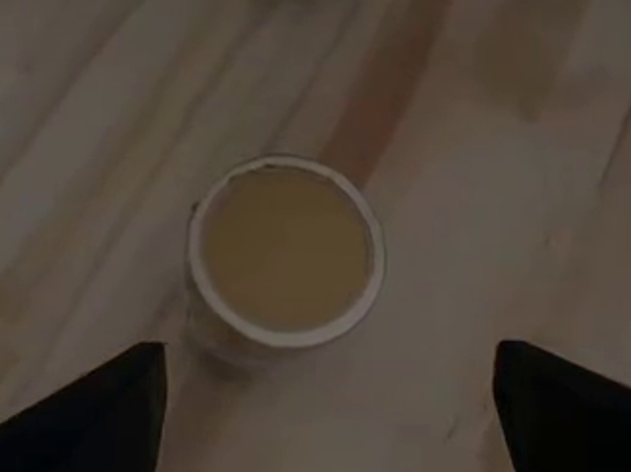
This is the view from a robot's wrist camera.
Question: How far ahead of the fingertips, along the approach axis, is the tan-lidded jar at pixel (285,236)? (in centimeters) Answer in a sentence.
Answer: The tan-lidded jar at pixel (285,236) lies ahead of the gripper tips, along the gripper axis, by 8.2 cm.

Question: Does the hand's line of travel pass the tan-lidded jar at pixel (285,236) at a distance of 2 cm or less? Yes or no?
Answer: yes

